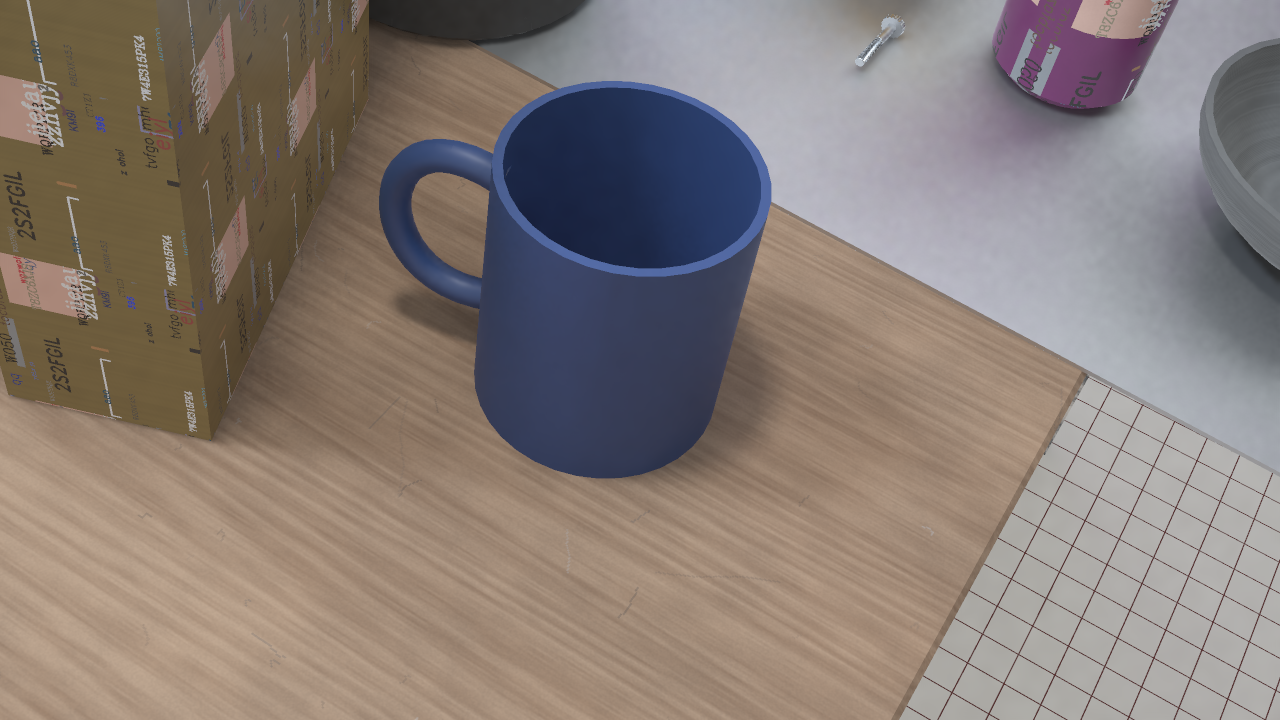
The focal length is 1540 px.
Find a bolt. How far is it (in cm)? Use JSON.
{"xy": [889, 30], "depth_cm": 62.8}
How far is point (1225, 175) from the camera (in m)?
0.548
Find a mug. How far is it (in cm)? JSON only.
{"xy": [577, 320], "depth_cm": 42.2}
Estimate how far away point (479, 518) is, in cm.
45.9
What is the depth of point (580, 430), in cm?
45.7
